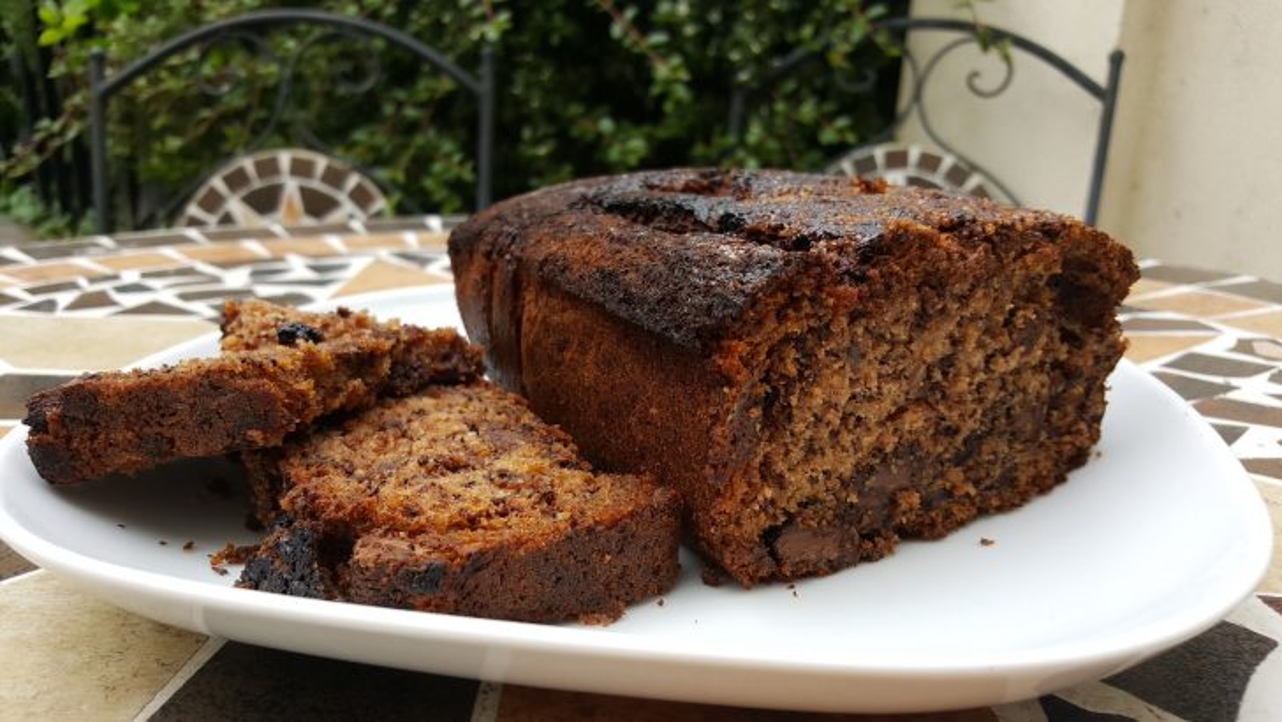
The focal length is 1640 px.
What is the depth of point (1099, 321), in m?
0.45
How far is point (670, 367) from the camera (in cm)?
40.2
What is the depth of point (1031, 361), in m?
0.44
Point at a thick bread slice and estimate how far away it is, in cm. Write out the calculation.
Location: (462, 516)
Endpoints: (250, 467), (677, 534)
Span in the image = √((677 - 250)² + (534 - 467)²) = 432 px
True span ≈ 9.9 cm
Distance from the camera = focal length · true span / span in the image = 1640 · 9.9 / 432 = 37.6 cm
